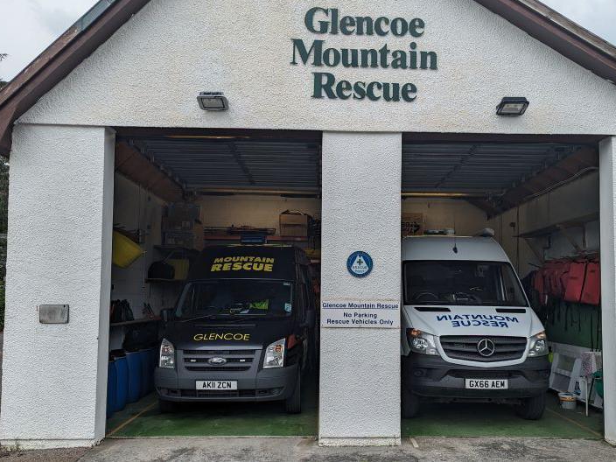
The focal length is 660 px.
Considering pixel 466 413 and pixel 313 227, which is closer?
pixel 466 413

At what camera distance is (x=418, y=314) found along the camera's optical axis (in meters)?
8.20

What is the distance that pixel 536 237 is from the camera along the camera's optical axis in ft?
40.2

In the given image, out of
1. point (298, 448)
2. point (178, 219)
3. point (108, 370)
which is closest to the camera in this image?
point (298, 448)

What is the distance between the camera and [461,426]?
7.91 m

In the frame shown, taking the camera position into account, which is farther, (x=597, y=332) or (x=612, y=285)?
(x=597, y=332)

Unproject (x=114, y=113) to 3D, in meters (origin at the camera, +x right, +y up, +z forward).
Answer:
(-2.11, 1.29, 7.34)

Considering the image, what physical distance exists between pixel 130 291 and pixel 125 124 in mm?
4588

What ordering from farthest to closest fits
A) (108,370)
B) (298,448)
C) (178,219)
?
1. (178,219)
2. (108,370)
3. (298,448)

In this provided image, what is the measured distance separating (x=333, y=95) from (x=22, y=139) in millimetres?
3428

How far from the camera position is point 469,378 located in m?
7.58

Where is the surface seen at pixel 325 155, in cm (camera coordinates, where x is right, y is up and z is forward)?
(19, 85, 737)

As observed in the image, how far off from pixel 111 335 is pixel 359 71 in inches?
217

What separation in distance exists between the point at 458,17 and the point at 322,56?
1.62m

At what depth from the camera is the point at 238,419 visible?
8.33 metres

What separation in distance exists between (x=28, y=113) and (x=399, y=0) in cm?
429

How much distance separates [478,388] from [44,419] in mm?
4771

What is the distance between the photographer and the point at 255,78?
24.1 feet

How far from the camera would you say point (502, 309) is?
8.40 metres

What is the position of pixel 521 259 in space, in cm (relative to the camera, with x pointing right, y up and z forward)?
(432, -58, 1309)

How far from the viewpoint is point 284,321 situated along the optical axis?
8.75 m

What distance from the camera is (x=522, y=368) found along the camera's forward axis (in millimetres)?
7652

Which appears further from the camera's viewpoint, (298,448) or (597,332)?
(597,332)
